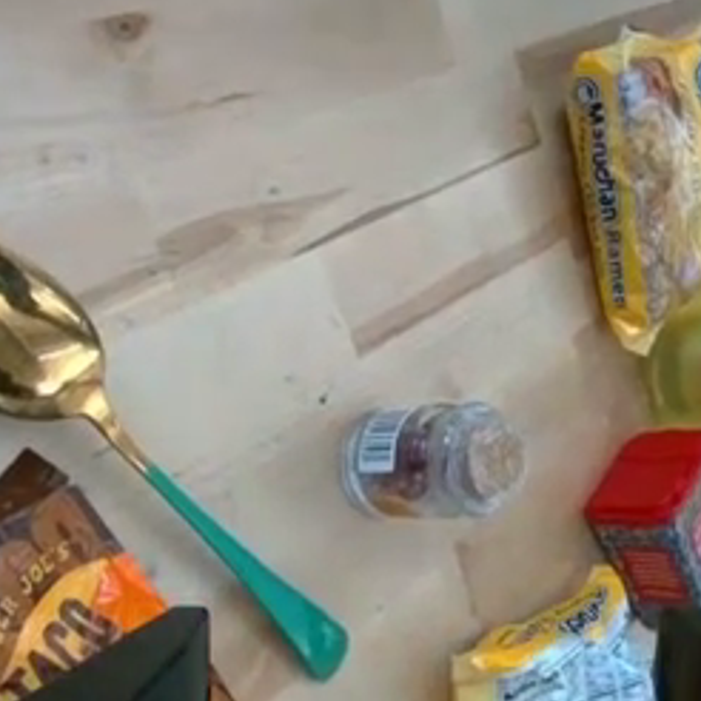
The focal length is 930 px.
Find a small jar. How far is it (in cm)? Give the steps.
Position in the image: (431, 460)
Edges: (343, 460), (522, 460)
Size in pixels = 522 - 343 = 179 px
Physical size ≈ 6.5 cm
Distance from the camera = focal length · physical size / size in pixels = 930 · 6.5 / 179 = 33.8 cm
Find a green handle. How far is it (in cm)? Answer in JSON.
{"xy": [246, 565], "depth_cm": 29.6}
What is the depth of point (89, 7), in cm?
27.3
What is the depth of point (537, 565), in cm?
42.0
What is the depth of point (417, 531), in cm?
36.6
